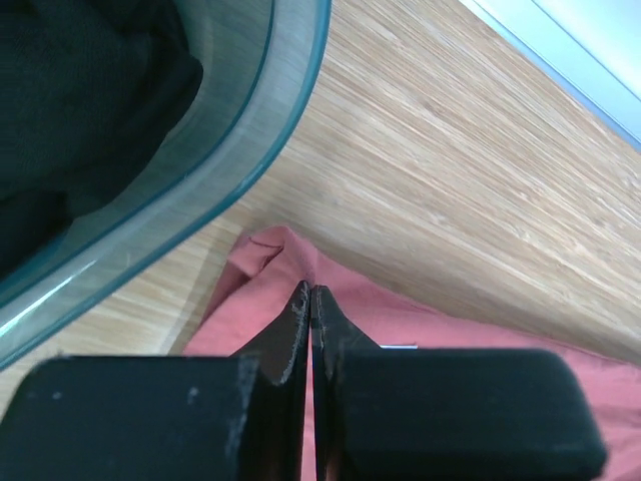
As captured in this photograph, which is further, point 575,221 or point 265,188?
point 575,221

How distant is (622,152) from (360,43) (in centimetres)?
19.3

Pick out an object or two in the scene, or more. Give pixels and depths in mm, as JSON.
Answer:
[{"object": "teal bin", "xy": [275, 110], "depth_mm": 108}]

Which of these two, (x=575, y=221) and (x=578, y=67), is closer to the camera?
(x=578, y=67)

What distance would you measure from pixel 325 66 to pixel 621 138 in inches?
8.03

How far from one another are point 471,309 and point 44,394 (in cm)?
24.8

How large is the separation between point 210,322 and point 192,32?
0.13 metres

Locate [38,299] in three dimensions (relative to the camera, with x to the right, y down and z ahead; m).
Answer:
(-0.074, 0.015, 0.101)

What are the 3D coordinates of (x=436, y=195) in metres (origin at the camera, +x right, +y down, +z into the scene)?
(0.065, -0.026, 0.223)

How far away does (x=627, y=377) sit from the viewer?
28.5 cm

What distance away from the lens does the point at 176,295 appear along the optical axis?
19.4 cm

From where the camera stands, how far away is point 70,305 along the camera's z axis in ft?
0.34

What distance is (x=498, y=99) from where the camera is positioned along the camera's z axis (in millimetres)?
220

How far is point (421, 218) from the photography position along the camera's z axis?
223 mm

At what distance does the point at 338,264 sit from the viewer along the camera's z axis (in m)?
0.21

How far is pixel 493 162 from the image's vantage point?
0.23 m

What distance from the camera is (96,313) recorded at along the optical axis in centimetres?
18.5
